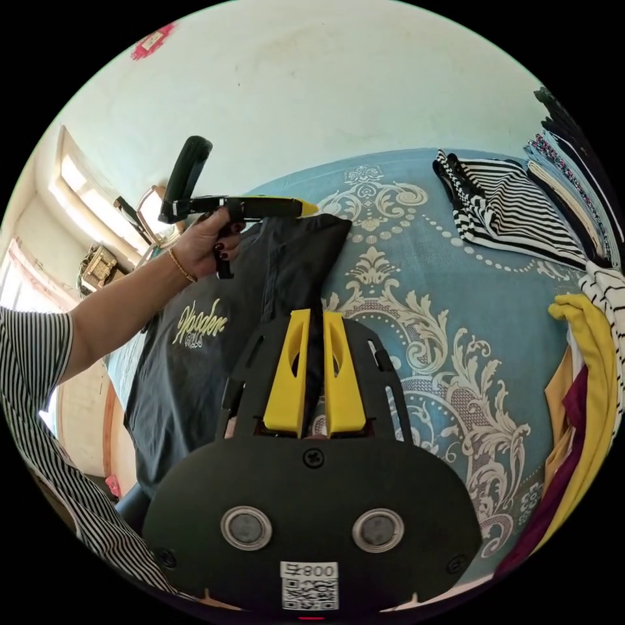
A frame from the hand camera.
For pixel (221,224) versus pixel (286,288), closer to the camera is pixel (221,224).
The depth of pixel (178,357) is 36.1 centimeters.
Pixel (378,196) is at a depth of 36.3 centimeters.
